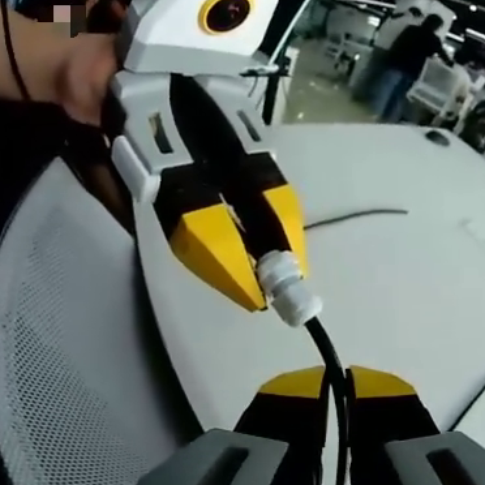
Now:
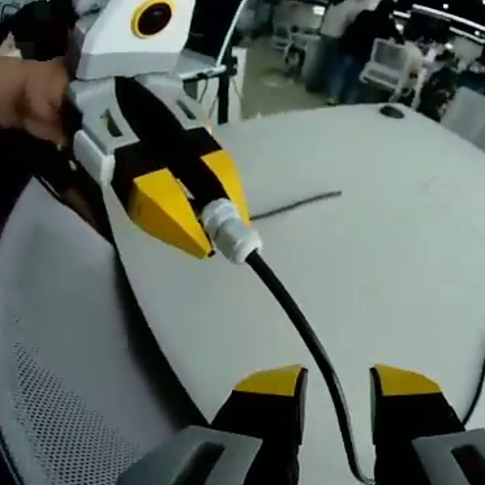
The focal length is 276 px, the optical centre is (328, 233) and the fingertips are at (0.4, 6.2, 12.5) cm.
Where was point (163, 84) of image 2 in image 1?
[225, 88]
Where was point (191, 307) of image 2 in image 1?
[208, 321]
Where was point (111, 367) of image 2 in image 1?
[115, 370]
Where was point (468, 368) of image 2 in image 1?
[460, 395]
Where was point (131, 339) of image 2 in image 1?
[140, 345]
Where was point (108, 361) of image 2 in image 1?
[115, 364]
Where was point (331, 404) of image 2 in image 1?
[335, 414]
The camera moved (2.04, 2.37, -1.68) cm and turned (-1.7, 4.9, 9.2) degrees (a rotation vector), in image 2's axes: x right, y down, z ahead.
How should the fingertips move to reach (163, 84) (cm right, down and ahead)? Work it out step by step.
In image 1: (225, 88)
Lens distortion: too large to triangulate
Depth ~ 13.4 cm
Right of the camera ~ -10.5 cm
Down from the camera ~ -9.6 cm
Offset = (right, down, depth) - fingertips = (-10.5, -9.6, 13.4) - (0.4, 6.2, 12.5) = (-10.9, -15.8, 0.9) cm
Between the fingers? no
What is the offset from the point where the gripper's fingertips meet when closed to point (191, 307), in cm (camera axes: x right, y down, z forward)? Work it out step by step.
In image 1: (208, 321)
Lens distortion: too large to triangulate
Depth ~ 28.0 cm
Right of the camera ~ -15.7 cm
Down from the camera ~ 8.4 cm
Offset = (right, down, depth) - fingertips = (-15.7, 8.4, 28.0) - (0.4, 6.2, 12.5) = (-16.1, 2.2, 15.5) cm
Between the fingers? no
